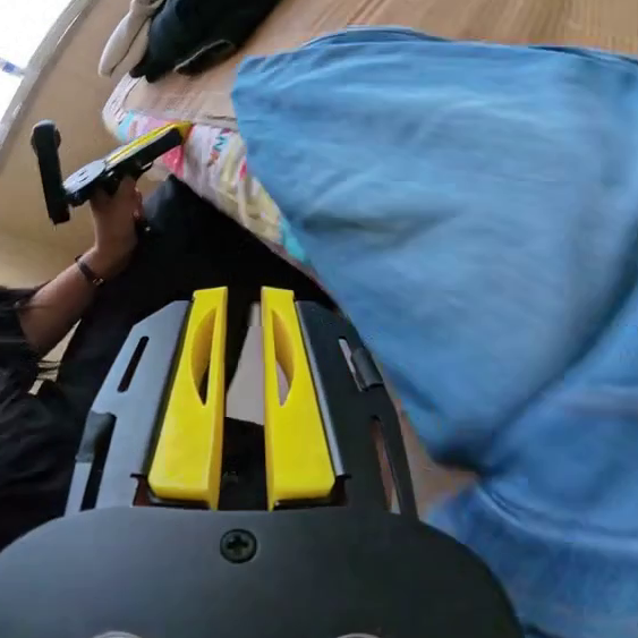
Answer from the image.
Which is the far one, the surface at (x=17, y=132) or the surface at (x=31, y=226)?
the surface at (x=31, y=226)
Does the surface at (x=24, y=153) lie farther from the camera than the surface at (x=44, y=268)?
nope
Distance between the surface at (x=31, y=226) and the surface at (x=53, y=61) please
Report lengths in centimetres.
91.2 centimetres
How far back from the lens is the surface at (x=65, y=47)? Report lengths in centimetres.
78.2 centimetres
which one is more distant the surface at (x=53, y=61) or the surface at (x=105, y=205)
the surface at (x=53, y=61)
